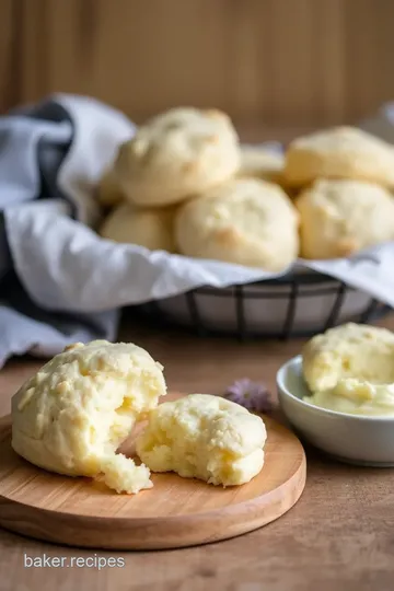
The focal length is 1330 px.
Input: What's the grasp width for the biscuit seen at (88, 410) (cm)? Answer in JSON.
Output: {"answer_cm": 7.2}
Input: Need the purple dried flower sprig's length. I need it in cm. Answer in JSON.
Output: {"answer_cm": 2.5}
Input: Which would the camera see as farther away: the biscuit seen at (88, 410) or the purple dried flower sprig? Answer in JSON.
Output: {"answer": "purple dried flower sprig"}
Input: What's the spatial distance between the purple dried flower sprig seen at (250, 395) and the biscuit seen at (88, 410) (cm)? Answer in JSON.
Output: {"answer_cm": 12.9}
